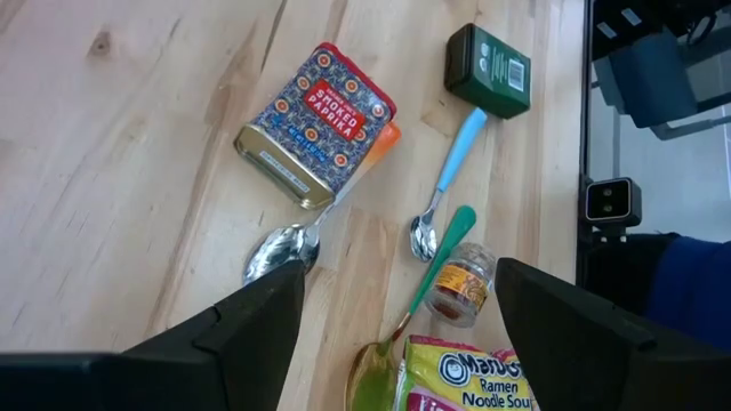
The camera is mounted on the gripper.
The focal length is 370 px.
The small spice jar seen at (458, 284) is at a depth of 26.1 cm.
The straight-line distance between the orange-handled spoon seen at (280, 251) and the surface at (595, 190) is 35.1 cm.
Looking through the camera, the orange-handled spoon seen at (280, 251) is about 22.9 cm away.
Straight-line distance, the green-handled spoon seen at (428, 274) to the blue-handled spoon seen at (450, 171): 9.0 cm.
